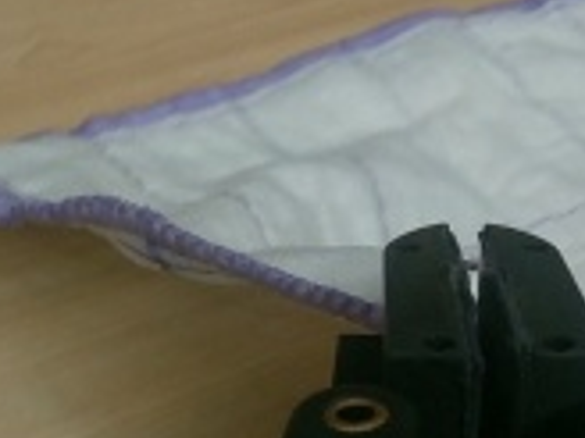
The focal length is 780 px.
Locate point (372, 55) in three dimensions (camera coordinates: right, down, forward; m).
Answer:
(0.028, -0.055, 0.261)

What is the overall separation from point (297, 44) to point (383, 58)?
0.029m

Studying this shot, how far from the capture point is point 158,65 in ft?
0.826

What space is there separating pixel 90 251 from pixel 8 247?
0.065 ft

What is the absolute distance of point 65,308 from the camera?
19.5 cm

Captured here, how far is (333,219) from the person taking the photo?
0.679 ft

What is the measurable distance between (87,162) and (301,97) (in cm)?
6.7

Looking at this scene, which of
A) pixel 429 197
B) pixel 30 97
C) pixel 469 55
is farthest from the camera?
pixel 469 55

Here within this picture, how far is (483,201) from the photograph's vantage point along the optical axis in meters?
0.223

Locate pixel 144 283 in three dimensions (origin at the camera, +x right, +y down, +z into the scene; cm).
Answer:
(-3.6, 1.6, 20.0)

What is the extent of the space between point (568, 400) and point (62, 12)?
231 mm

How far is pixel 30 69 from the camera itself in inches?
9.72

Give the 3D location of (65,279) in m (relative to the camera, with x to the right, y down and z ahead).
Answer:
(-0.055, 0.015, 0.200)

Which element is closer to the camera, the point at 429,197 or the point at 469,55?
the point at 429,197

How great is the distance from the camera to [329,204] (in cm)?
20.9

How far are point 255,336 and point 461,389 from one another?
0.386 ft

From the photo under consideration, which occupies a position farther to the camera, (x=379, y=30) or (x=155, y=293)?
(x=379, y=30)

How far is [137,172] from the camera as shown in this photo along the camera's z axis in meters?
0.219

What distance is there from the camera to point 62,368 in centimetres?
18.4

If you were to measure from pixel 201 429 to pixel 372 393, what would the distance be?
110 millimetres

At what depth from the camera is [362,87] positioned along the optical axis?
250 mm

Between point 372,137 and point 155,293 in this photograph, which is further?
point 372,137

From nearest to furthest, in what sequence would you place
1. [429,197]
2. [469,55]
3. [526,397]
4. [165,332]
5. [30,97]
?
[526,397], [165,332], [429,197], [30,97], [469,55]
